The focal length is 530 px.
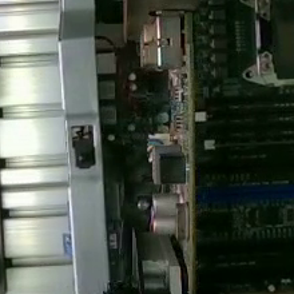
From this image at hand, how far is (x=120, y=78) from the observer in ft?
1.246

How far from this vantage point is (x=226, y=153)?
39.3 cm

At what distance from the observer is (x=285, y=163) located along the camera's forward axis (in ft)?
1.293

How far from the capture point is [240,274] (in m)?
0.399

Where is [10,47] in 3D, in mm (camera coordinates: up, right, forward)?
(77, -106, 405)

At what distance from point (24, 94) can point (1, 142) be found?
0.042 meters

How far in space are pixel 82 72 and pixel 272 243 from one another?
0.228 m

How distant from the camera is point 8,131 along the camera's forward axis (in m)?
0.410

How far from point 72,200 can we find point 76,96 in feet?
0.158

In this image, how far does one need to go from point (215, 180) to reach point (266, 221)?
0.162 feet

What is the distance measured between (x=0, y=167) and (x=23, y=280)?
91mm

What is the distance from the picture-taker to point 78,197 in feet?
0.799

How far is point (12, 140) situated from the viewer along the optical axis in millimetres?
410

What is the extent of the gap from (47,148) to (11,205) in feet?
0.175

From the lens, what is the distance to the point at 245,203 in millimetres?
397

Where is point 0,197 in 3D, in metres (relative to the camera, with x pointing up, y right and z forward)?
(-0.040, -0.116, 0.413)

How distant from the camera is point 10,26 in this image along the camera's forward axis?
0.404 metres

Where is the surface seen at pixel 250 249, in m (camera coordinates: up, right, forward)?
(-0.077, 0.078, 0.398)
